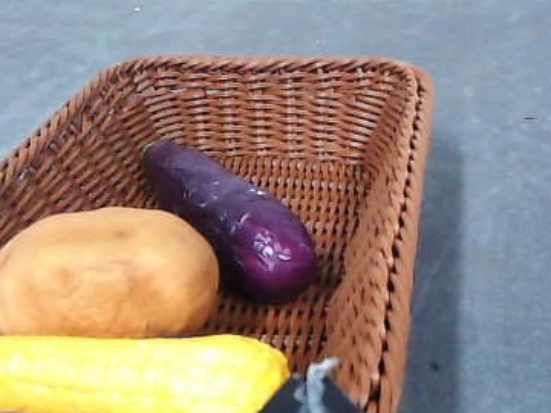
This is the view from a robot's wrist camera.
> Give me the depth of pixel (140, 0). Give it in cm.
76.7
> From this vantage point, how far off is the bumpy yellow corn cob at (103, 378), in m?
0.223
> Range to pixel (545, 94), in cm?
49.8
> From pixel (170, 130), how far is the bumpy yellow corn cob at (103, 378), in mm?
237
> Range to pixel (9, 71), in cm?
61.4
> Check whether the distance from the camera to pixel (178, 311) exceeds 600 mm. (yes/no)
No.
